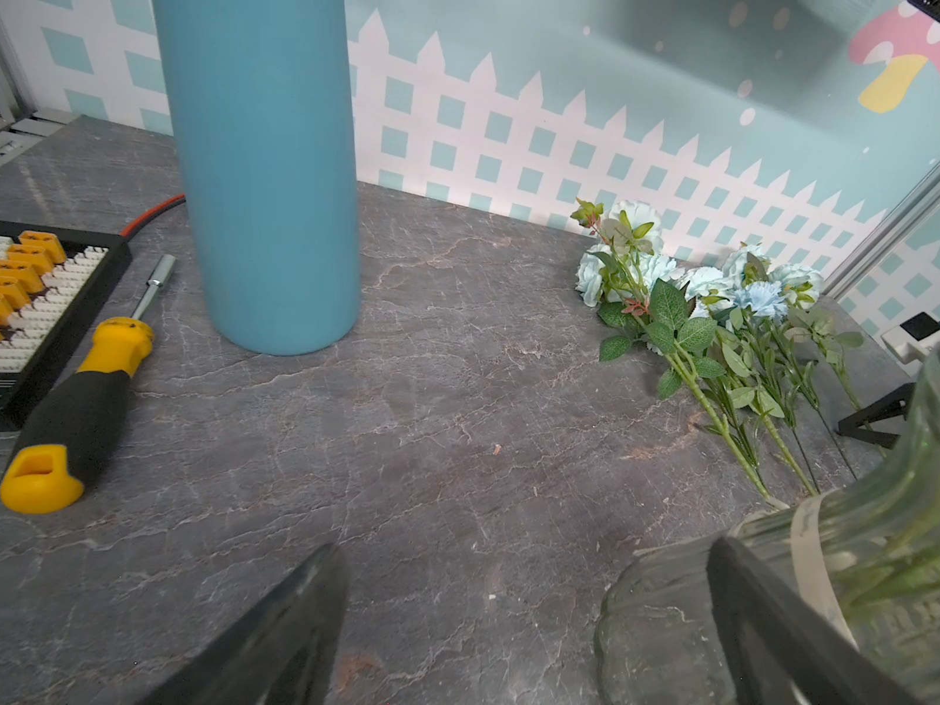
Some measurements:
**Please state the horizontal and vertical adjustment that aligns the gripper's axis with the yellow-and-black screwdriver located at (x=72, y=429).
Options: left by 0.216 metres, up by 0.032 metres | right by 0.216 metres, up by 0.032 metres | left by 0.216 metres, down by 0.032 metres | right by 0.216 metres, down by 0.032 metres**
left by 0.216 metres, down by 0.032 metres

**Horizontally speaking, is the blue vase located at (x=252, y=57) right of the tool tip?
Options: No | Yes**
No

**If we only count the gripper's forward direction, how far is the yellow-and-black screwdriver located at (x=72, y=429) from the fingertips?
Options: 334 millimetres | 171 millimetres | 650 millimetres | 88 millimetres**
88 millimetres

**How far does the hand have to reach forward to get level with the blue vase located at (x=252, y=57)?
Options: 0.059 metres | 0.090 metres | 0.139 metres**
0.139 metres

